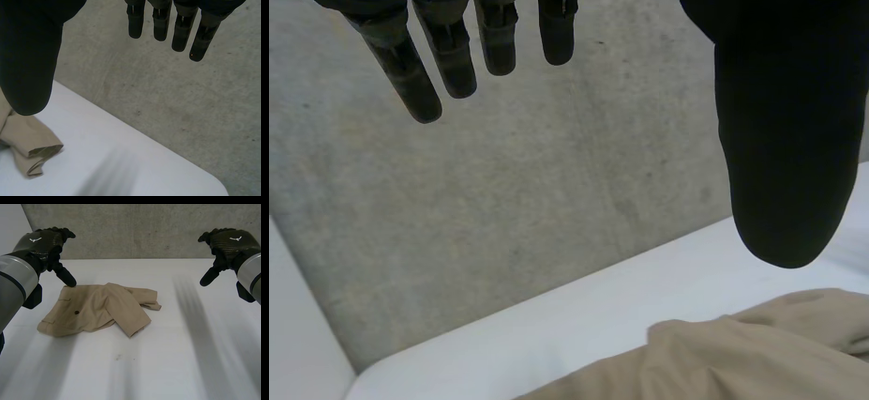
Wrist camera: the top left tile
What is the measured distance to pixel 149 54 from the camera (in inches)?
25.86

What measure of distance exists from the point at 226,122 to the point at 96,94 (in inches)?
21.93

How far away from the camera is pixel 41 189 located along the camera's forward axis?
30.8 cm

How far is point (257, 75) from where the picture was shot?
0.566 meters

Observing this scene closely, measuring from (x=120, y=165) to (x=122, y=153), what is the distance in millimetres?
58

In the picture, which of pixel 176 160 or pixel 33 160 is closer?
pixel 33 160

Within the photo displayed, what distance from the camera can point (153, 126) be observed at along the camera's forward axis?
70.3 cm

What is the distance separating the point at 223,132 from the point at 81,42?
712 millimetres

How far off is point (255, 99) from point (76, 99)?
711 millimetres

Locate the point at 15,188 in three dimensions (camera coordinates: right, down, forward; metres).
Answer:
(-0.208, 0.169, 0.293)

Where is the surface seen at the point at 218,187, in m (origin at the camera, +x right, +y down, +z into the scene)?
(0.338, 0.341, 0.600)

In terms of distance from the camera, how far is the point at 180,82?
2.104ft

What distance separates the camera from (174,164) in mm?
603

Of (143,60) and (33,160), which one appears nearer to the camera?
(33,160)

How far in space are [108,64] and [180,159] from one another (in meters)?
0.507

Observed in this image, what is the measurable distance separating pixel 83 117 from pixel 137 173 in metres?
0.284

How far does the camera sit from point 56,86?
0.745m

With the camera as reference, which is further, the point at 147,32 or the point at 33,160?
the point at 147,32

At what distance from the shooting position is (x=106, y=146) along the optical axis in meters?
0.515

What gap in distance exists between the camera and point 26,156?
12.43 inches

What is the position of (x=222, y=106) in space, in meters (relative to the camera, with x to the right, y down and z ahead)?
(0.357, 0.037, 0.613)
